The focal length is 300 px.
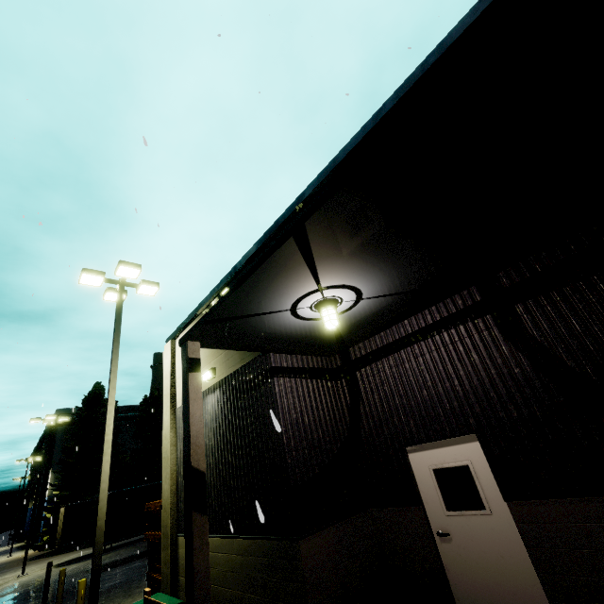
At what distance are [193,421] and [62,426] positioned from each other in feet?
167

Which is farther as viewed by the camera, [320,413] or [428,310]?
[320,413]

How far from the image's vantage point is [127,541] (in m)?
25.0

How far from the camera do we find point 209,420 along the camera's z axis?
8.28 meters

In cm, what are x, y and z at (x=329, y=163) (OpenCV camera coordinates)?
(55, -274, 598)

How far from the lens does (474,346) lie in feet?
17.9

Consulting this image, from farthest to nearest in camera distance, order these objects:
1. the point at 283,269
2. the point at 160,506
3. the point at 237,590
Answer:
the point at 160,506 → the point at 237,590 → the point at 283,269

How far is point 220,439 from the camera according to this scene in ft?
25.2

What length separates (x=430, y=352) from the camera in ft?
19.8

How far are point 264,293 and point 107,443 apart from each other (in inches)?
299

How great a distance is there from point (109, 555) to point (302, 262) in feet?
89.7

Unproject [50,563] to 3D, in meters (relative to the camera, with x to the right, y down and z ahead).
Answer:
(-10.95, 11.40, 13.15)

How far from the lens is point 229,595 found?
20.8ft

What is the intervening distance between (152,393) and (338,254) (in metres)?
38.0

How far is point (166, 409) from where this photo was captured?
10.3 metres

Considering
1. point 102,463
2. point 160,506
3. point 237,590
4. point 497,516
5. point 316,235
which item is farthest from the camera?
point 160,506

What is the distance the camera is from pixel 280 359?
682cm

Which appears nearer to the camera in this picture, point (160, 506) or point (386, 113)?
point (386, 113)

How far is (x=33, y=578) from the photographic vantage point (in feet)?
59.2

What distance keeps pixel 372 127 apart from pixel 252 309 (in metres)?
3.82

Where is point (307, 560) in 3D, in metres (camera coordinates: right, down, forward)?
(0.09, 4.36, 5.10)

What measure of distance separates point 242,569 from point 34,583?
1989 cm
